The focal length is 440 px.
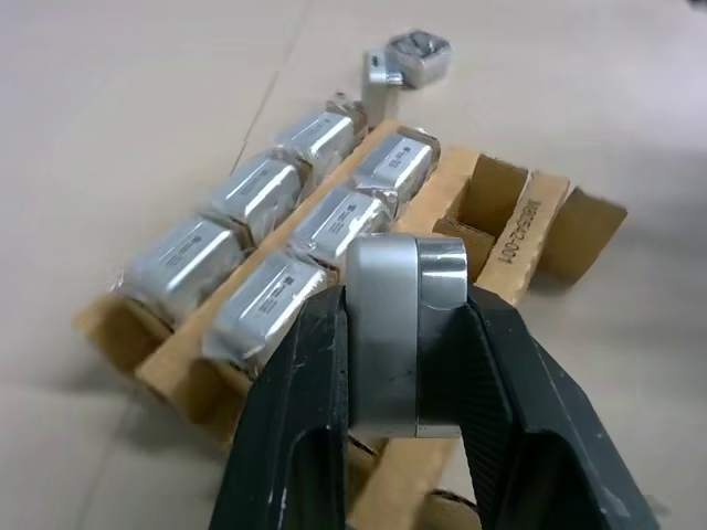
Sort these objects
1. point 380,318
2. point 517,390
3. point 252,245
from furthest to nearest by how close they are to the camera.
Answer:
point 252,245
point 380,318
point 517,390

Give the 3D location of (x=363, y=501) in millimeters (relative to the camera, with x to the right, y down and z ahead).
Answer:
(3, 68, 128)

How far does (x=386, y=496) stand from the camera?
0.421 ft

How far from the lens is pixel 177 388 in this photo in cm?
15.5

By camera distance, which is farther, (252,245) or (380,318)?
(252,245)

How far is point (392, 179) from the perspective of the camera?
0.640 ft

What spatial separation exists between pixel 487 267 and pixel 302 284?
0.08m

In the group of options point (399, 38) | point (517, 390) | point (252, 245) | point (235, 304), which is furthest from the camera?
point (399, 38)

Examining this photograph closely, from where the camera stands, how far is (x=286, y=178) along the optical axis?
201mm

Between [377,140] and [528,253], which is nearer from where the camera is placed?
[528,253]

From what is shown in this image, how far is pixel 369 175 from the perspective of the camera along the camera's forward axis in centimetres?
19.6

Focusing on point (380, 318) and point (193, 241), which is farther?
point (193, 241)

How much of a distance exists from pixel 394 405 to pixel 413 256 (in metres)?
0.03

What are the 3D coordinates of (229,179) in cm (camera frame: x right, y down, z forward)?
(-5.6, -4.1, 19.6)

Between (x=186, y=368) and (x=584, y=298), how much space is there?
185mm

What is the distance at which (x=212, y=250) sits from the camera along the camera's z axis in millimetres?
174

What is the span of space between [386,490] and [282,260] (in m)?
0.09

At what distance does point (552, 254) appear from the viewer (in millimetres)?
213

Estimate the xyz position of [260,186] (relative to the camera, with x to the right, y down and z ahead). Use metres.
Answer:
(-0.042, -0.037, 0.194)

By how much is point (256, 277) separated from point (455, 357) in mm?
96

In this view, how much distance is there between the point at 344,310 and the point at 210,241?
0.11 meters

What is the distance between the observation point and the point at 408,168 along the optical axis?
201 millimetres

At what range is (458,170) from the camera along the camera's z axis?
8.66 inches
